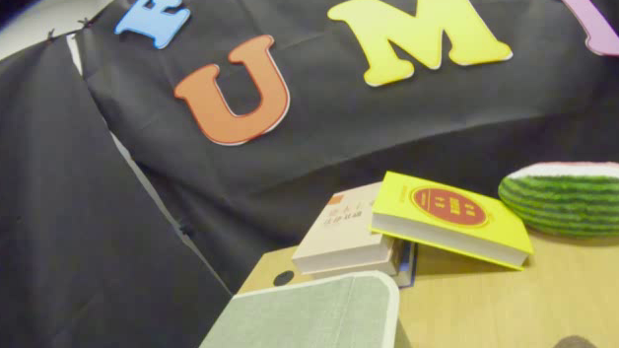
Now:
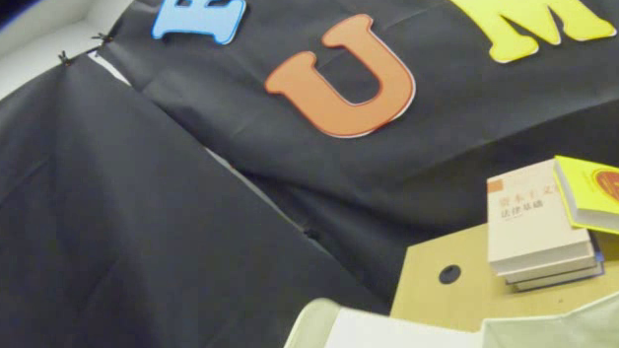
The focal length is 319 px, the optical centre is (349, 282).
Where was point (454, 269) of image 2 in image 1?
[289, 274]
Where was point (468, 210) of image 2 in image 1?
hidden
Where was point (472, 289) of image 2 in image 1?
[294, 292]
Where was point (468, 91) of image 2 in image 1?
[337, 110]
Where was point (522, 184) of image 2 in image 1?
[356, 198]
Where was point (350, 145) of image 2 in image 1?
[226, 152]
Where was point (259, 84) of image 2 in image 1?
[171, 88]
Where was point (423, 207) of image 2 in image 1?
[279, 216]
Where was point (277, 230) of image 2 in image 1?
[154, 221]
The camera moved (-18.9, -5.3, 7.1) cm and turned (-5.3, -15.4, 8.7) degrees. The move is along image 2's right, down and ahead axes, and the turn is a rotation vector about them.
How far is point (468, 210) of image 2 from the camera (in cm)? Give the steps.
Same point in image 1: hidden, so can't triangulate
Estimated depth ≈ 74.4 cm
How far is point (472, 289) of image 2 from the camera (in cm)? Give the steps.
Same point in image 1: (294, 292)
Lens distortion: too large to triangulate
Estimated depth ≈ 62.6 cm
